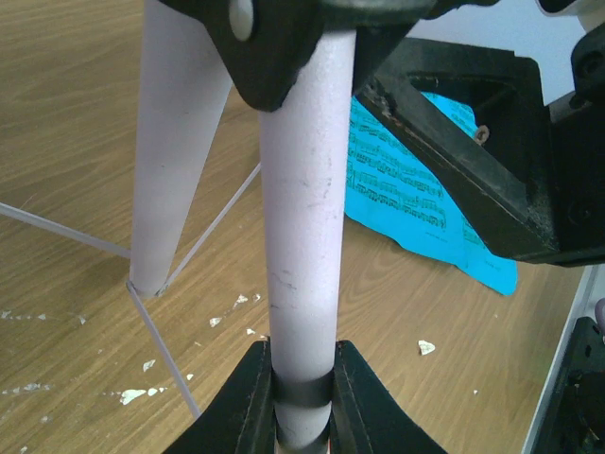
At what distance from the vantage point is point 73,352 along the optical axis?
0.217m

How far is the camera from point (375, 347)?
299 mm

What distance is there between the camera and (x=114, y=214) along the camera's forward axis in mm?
259

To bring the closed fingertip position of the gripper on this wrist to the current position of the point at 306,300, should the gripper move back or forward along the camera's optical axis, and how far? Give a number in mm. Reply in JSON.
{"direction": "back", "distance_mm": 28}

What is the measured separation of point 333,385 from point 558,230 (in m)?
0.088

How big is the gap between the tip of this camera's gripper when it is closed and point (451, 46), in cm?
9.6

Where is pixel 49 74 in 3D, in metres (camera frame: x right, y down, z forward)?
(-0.192, -0.120, 0.280)

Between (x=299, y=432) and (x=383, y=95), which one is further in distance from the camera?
(x=383, y=95)

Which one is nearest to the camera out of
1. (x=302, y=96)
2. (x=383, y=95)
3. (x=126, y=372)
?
(x=302, y=96)

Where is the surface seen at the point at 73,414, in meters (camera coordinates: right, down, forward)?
(-0.128, 0.103, 0.206)

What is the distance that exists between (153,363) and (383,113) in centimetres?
21.4

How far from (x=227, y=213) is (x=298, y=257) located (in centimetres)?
23.8

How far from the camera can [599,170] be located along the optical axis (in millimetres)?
107

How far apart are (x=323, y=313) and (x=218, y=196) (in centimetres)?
24.2

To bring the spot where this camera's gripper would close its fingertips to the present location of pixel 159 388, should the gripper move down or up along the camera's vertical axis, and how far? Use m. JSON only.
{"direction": "down", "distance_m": 0.063}

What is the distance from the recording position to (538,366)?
0.364 m

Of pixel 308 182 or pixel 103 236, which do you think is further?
pixel 103 236

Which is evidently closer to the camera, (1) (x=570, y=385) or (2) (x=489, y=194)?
(2) (x=489, y=194)

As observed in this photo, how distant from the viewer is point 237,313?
0.870 feet

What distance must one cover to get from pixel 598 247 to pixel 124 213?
0.263 m

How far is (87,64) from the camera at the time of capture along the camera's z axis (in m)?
0.297

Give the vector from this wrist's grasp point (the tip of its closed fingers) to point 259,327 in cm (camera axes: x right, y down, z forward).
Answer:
(-3.1, 3.6, 17.2)

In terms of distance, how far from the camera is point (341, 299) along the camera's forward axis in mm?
304

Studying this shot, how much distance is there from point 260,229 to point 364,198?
10.5cm

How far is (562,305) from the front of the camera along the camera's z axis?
16.42 inches

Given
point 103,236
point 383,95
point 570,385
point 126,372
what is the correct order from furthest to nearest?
point 570,385, point 103,236, point 126,372, point 383,95

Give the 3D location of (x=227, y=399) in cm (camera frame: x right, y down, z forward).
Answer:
(-1.3, 2.9, 6.3)
